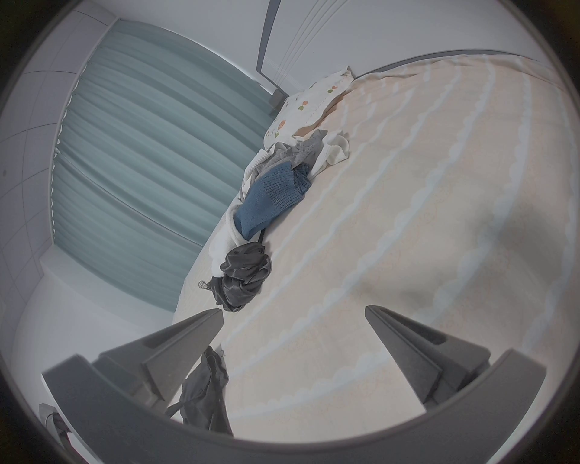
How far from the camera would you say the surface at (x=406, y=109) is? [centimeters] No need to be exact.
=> roughly 19 centimeters
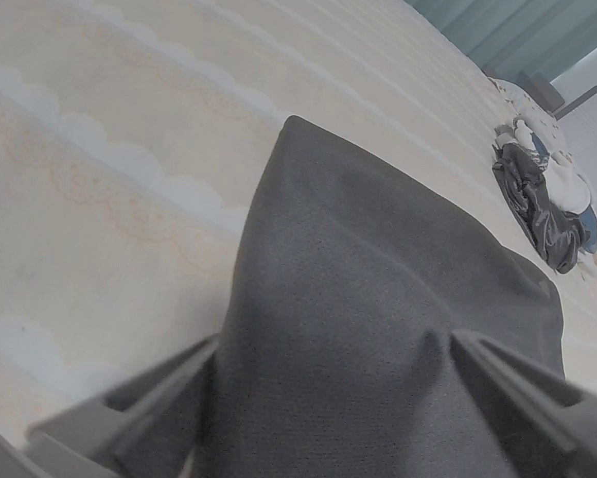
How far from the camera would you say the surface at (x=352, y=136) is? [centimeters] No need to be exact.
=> roughly 18 centimeters
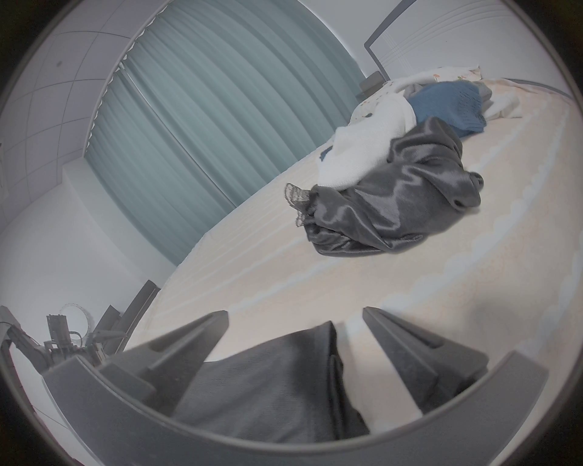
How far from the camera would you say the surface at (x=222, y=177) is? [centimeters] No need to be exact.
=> roughly 143 centimeters
